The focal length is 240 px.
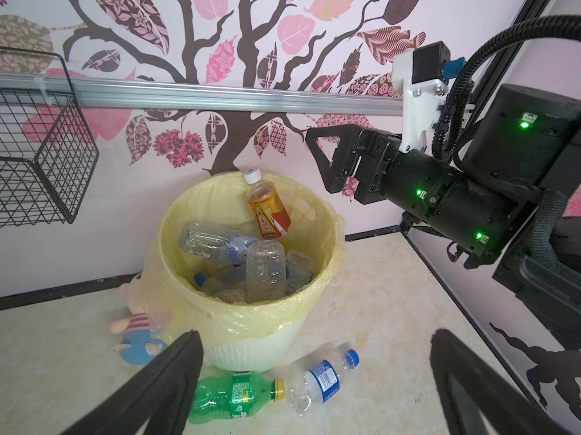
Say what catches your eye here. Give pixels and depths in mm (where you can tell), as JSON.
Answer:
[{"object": "clear bottle", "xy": [316, 380]}, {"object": "bin", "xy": [248, 350], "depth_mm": 398}, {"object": "green bottle", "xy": [233, 393], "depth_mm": 440}]

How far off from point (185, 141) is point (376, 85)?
41.7 centimetres

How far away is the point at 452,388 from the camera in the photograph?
0.268 feet

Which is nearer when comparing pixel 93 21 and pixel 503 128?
pixel 503 128

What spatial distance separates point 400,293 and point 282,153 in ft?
1.62

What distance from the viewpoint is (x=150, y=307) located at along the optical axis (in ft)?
1.06

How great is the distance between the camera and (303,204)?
477mm

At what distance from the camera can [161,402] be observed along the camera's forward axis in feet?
0.28

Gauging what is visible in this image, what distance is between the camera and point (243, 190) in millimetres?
492

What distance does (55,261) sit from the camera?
57.1 cm

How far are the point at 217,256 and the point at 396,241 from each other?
633 mm

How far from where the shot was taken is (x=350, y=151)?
21.7 cm

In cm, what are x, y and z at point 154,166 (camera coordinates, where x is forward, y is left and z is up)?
(50.2, 26.2, 9.6)

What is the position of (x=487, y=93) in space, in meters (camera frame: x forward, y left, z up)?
(0.564, -0.507, 0.298)

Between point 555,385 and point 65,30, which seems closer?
point 65,30

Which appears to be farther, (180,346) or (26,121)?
(26,121)

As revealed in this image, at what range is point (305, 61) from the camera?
0.44 metres

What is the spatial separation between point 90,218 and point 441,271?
0.95m
